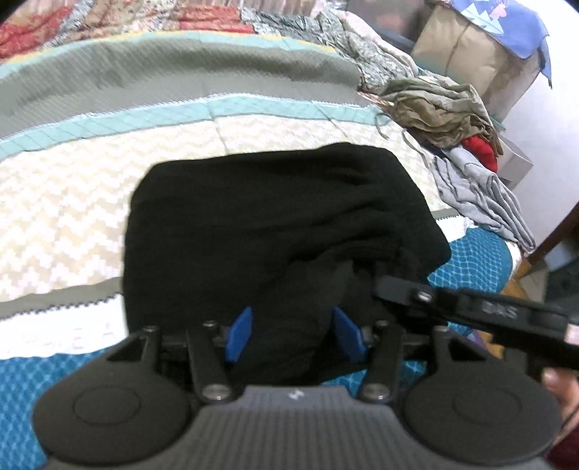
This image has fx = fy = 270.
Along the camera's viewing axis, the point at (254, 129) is 0.387 m out.
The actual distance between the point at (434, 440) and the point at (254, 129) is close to 0.425 m.
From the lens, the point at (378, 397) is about 0.058 m away.
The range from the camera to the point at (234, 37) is 0.496 m.
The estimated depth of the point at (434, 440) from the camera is 0.040 m.
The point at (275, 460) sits 0.039 m from the camera.
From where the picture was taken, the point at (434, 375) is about 0.062 m away.
